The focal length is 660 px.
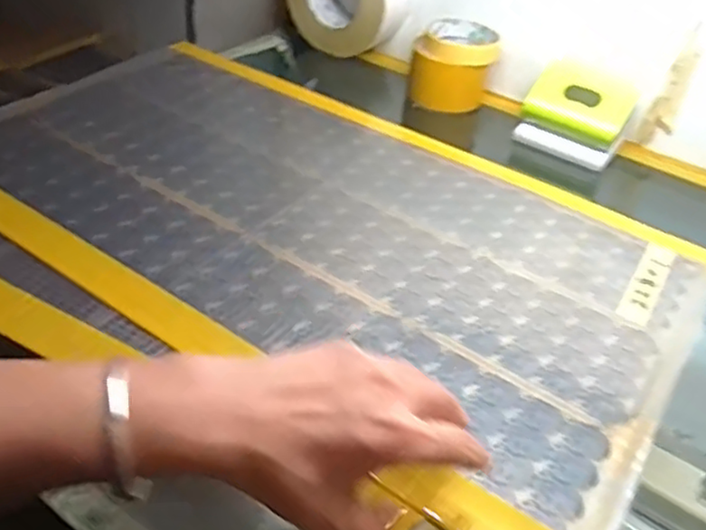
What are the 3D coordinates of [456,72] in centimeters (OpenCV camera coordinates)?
(11.6, -21.5, 75.0)

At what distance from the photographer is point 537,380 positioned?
0.44 meters

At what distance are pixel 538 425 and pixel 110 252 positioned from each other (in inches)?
13.08

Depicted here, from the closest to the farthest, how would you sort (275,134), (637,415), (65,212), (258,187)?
(637,415)
(65,212)
(258,187)
(275,134)

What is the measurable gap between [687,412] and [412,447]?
643 millimetres

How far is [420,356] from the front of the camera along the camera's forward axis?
44.6 centimetres

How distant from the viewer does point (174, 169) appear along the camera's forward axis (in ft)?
1.95

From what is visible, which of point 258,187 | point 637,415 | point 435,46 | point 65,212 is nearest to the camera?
point 637,415

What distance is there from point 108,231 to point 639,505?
1.597ft

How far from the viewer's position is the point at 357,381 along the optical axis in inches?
11.64

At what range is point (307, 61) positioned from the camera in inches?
34.90

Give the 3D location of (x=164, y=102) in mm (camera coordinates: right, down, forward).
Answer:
(-197, -169, 689)

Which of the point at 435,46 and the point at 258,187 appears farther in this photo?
the point at 435,46

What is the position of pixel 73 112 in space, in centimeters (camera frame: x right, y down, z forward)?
(-28.1, -15.3, 66.4)

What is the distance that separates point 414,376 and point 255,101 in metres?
0.48

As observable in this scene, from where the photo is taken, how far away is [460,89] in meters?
0.76

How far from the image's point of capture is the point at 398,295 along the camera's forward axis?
1.622ft

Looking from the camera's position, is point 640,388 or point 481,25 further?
point 481,25

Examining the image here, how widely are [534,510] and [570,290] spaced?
0.674 feet

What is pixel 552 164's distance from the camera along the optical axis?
2.379ft

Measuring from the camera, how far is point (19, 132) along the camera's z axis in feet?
2.05

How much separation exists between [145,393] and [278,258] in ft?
0.83

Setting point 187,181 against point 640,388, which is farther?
point 187,181
